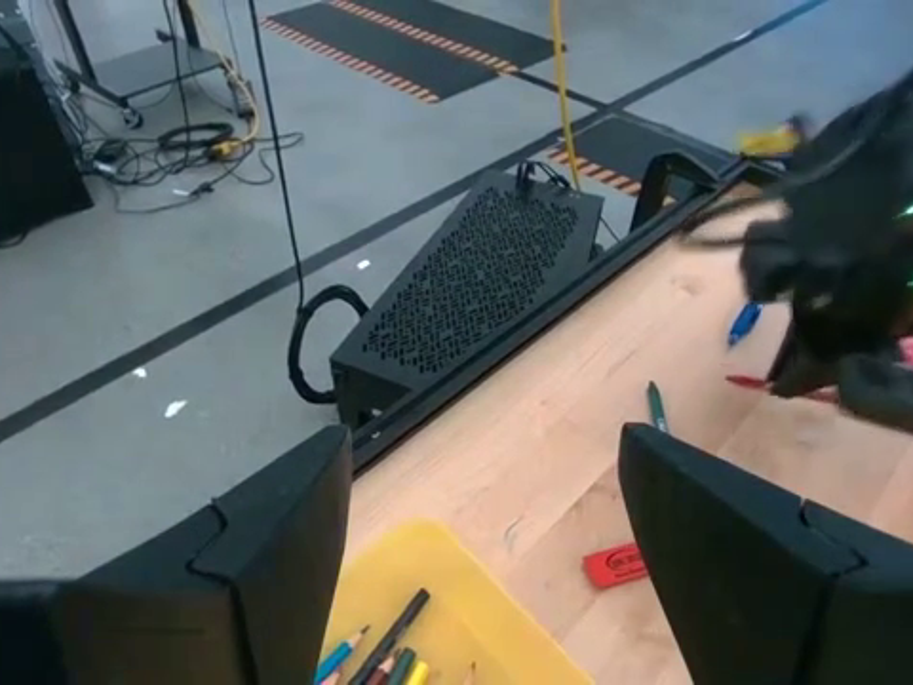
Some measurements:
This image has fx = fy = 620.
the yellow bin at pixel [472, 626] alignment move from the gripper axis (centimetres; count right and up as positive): (1, -21)
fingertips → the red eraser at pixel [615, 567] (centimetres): 30
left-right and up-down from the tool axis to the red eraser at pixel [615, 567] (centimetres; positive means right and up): (10, -19)
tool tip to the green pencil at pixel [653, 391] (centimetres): 39
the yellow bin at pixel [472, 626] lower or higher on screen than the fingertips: lower
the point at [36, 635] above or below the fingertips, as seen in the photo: below
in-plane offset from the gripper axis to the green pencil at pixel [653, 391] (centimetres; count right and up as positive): (16, -14)
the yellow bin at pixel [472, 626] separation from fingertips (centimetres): 28
